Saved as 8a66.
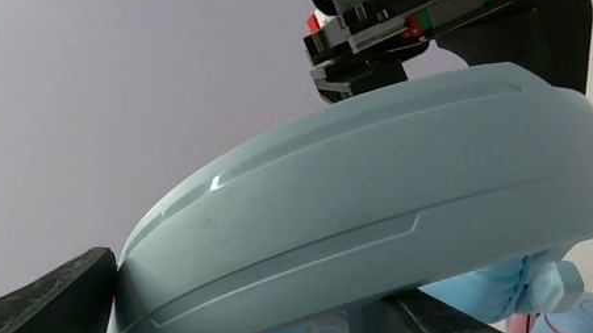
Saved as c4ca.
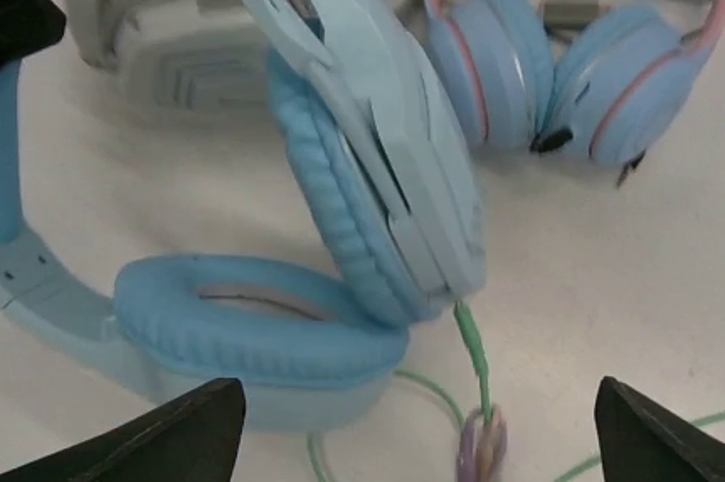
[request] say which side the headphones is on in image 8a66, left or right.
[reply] right
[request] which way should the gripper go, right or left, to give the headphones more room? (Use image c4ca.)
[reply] left
